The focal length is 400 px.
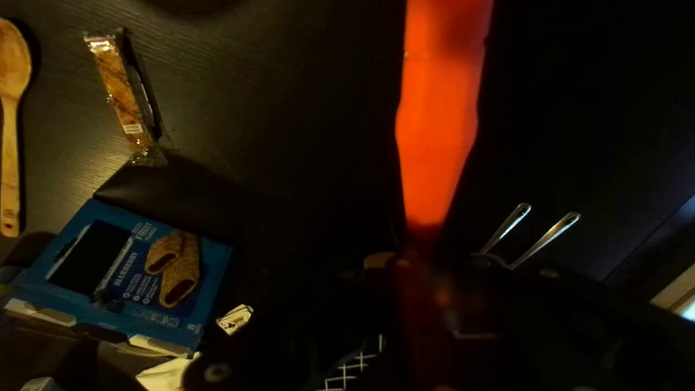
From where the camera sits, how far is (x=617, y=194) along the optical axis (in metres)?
0.56

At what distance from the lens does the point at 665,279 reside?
3.423ft

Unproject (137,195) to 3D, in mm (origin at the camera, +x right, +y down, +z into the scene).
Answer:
(-288, -3, 540)

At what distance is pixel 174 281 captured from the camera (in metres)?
0.51

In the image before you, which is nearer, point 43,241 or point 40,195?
point 40,195

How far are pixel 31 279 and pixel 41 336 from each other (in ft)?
1.21

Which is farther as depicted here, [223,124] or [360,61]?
[223,124]

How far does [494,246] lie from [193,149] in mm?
450

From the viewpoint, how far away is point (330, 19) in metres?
0.42

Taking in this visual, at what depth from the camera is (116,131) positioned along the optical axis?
0.49 m

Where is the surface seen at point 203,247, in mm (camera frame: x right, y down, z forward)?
(-205, 70, 559)

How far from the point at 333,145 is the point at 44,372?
735 mm

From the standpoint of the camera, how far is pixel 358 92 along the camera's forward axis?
467mm

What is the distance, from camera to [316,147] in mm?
505

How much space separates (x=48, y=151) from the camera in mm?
501

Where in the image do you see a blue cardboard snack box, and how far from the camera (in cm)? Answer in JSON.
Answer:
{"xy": [130, 277], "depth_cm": 48.6}

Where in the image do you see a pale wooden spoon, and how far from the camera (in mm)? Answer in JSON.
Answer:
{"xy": [10, 119], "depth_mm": 470}

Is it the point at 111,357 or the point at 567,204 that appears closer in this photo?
the point at 567,204

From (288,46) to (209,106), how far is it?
0.395 ft

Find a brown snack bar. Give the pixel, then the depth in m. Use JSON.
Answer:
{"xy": [120, 90], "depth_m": 0.439}
